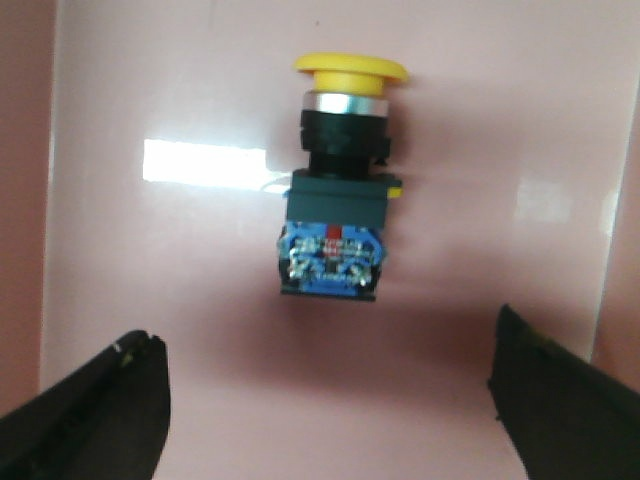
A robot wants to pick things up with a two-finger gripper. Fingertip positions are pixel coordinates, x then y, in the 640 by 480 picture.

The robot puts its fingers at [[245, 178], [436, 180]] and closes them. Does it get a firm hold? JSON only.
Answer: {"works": true}

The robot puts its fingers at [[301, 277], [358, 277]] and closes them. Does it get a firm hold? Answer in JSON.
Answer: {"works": false, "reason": "too_narrow"}

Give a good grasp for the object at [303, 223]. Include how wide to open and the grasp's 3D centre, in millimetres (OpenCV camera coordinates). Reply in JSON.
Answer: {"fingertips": [[259, 173], [423, 190]], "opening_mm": 60, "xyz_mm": [9, -17, 179]}

